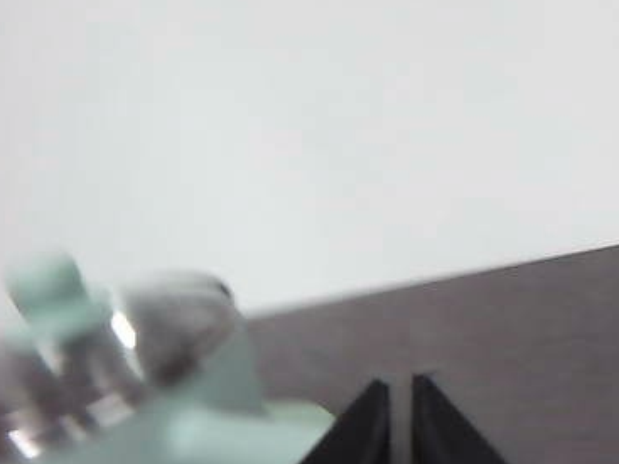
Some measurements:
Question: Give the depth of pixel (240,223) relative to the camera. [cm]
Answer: 80.3 cm

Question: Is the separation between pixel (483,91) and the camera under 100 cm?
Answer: yes

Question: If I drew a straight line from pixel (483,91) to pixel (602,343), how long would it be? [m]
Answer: 0.273 m

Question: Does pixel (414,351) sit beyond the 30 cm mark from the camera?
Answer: yes

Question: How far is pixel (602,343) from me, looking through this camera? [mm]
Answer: 537 mm

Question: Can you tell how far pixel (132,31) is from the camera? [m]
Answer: 0.762 m

